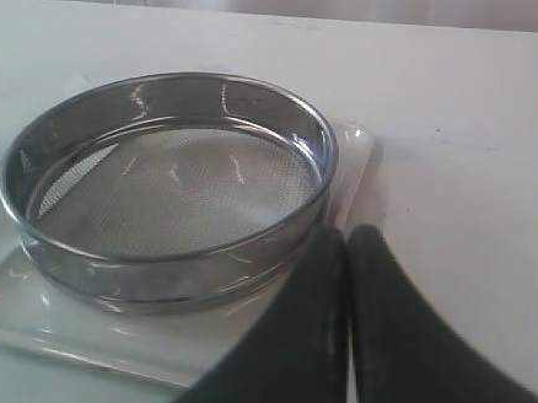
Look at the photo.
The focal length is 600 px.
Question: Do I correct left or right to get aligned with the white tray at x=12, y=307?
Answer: left

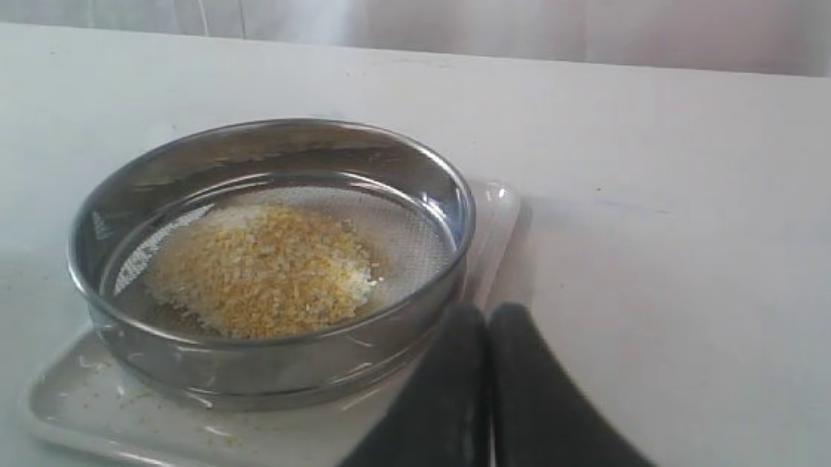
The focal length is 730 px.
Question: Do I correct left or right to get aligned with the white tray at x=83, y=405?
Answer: left

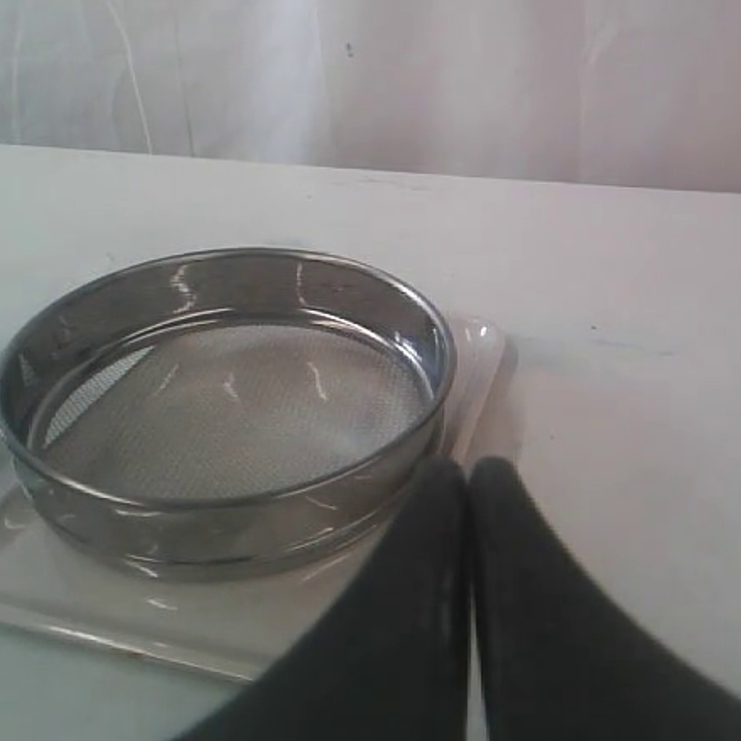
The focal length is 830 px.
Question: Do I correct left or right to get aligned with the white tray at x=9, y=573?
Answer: left

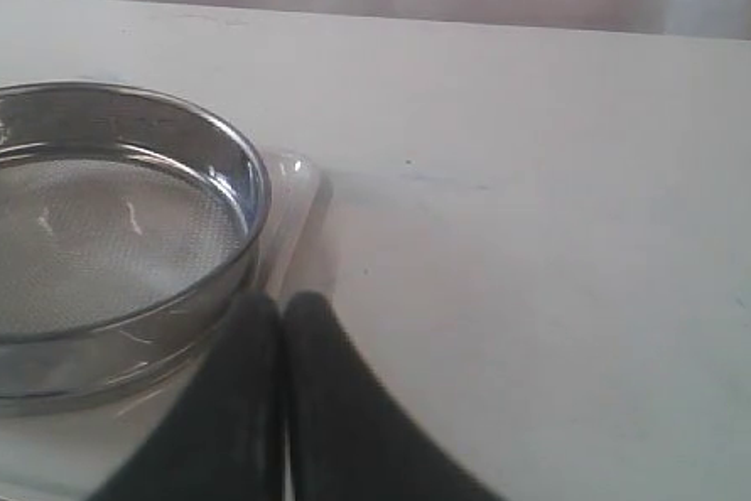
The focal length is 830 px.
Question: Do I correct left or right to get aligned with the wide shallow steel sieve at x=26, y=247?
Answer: left

